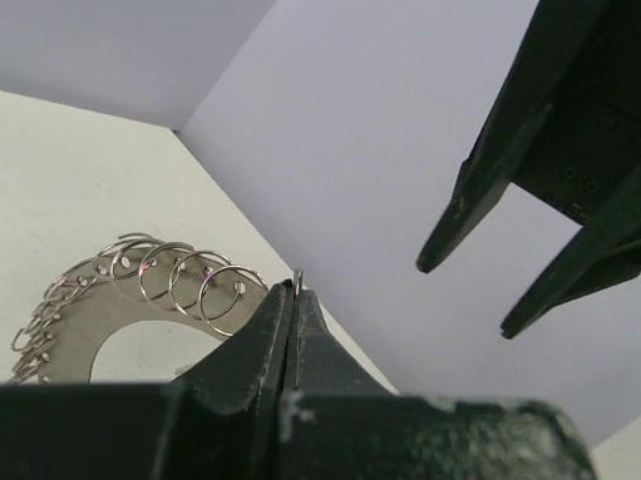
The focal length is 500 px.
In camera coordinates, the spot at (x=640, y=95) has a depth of 17.4 centimetres.
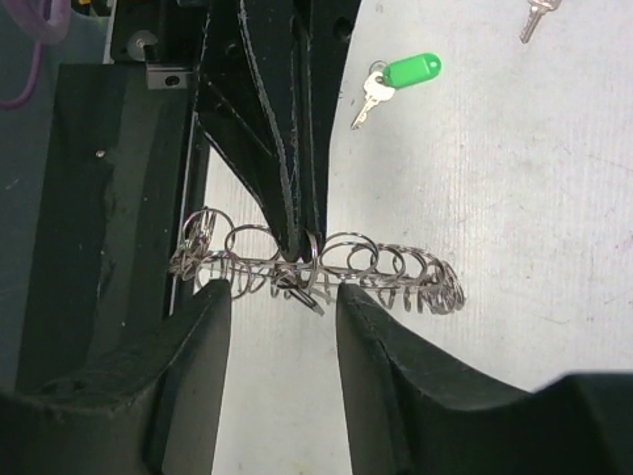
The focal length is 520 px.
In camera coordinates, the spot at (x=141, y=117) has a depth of 46.4 centimetres.
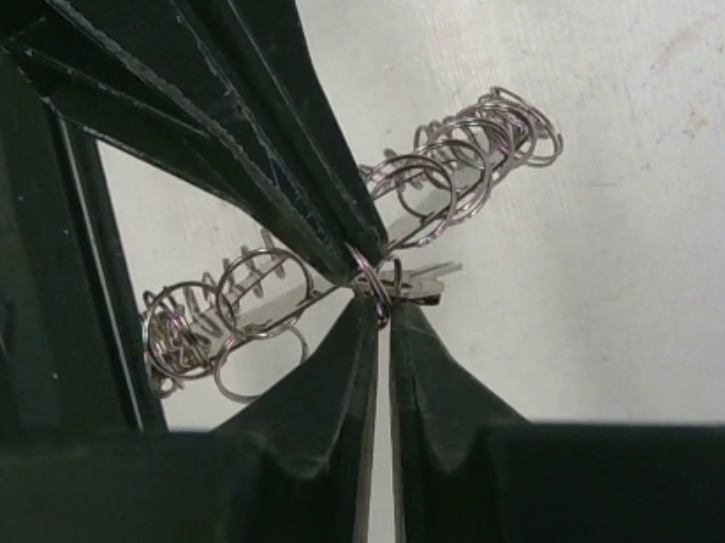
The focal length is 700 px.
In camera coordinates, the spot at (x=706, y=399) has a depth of 40.7 centimetres.
